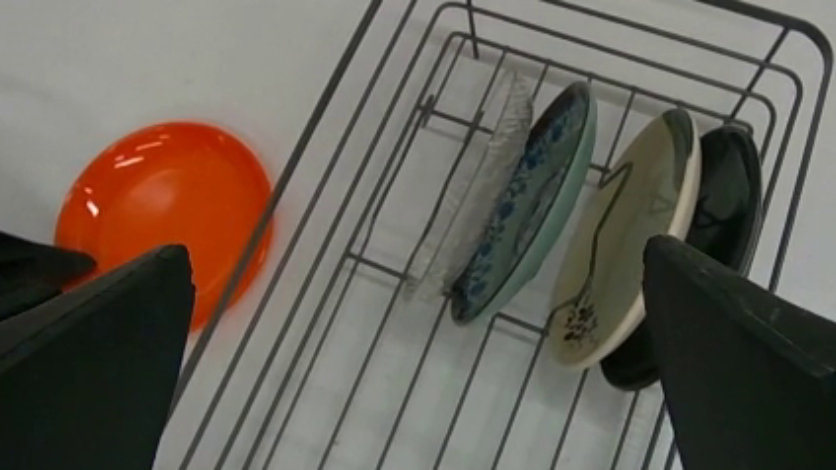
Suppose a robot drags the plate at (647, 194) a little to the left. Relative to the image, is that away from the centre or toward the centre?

toward the centre

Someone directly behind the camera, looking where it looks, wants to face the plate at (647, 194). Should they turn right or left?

right

